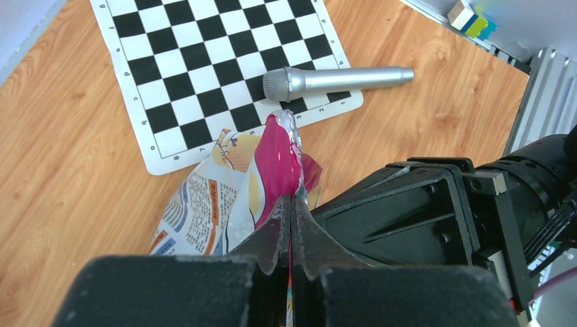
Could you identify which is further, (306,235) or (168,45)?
(168,45)

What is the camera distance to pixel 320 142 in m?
0.446

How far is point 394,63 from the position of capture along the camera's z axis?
485 millimetres

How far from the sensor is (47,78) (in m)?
0.399

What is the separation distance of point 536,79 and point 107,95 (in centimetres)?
71.2

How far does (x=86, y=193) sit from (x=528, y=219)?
1.530 feet

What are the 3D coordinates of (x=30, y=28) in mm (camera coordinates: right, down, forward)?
(-364, -191, 402)

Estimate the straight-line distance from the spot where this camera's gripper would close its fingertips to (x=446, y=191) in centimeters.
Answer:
8.2

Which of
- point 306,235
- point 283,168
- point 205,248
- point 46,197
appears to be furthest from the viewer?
point 46,197

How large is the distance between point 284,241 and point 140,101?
40.3 cm

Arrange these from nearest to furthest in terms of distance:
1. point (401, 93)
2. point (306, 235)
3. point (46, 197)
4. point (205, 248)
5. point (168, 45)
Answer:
1. point (306, 235)
2. point (205, 248)
3. point (46, 197)
4. point (168, 45)
5. point (401, 93)

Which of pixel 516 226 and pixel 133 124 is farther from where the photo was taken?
pixel 133 124

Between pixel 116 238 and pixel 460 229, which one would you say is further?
pixel 116 238

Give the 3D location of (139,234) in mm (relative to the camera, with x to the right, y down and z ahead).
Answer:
(-205, 91, 390)

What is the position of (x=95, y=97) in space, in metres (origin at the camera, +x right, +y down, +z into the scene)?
(-0.276, -0.095, 0.405)

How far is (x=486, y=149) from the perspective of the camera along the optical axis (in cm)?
48.9

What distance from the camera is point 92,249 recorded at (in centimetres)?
37.8

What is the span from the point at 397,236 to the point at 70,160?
425 mm

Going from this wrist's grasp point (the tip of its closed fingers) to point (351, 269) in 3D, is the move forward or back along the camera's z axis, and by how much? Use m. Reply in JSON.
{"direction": "back", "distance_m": 0.115}

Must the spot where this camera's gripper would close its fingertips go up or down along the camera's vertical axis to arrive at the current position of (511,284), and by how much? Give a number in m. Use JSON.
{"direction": "down", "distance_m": 0.046}

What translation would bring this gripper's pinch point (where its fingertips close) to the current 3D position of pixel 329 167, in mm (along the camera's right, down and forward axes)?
(55, -15, 293)

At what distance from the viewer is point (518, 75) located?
1.709 feet

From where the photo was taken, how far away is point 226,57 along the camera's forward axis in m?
0.440

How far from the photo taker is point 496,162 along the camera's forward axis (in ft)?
0.679

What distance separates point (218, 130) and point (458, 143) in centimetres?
38.5

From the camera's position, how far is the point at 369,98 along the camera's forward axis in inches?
18.46

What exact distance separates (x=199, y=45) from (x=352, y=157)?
28.3 cm
